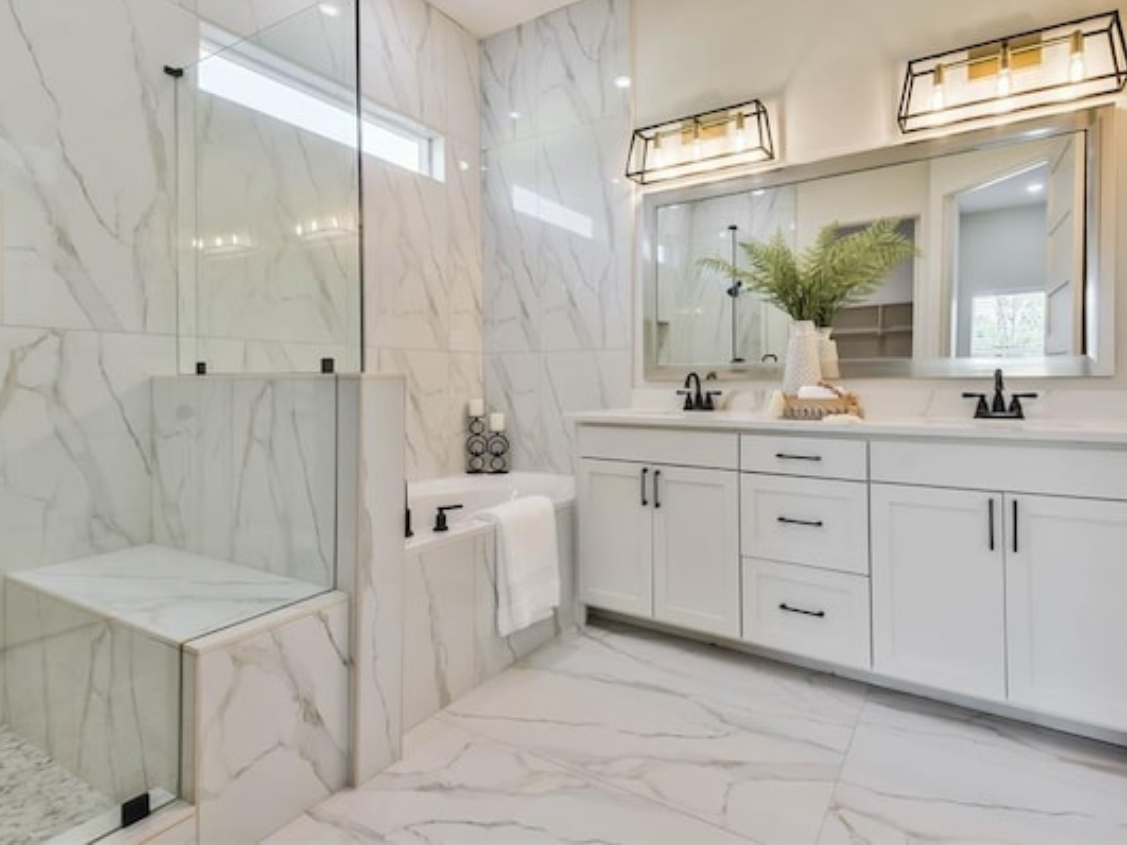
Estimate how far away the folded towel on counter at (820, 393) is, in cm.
224.2
